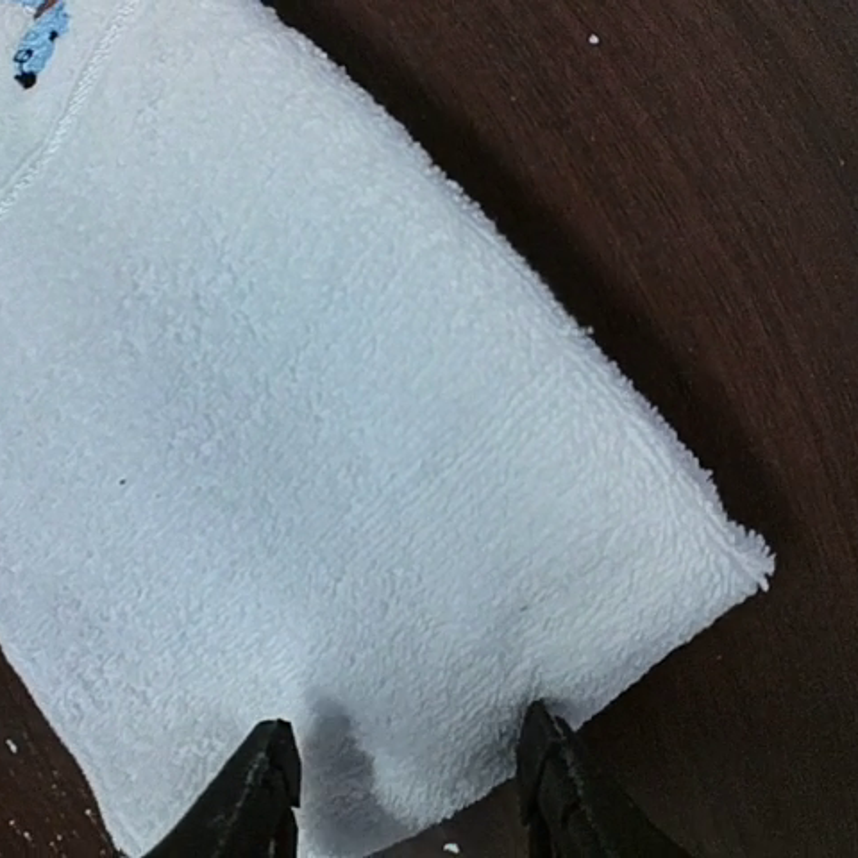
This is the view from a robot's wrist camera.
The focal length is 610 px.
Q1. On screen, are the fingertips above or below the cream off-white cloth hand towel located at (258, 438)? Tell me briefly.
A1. In the camera image, the fingertips are below the cream off-white cloth hand towel located at (258, 438).

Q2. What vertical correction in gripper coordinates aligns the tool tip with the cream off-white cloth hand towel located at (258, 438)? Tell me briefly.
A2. It's 1.7 inches up.

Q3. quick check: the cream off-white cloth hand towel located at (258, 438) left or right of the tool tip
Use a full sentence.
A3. To grasp the cream off-white cloth hand towel located at (258, 438), the jaws have to slide left.

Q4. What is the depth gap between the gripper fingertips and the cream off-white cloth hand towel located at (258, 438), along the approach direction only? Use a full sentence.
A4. In the pointing direction, the distance still to close between the jaws and the cream off-white cloth hand towel located at (258, 438) is 1.2 inches.

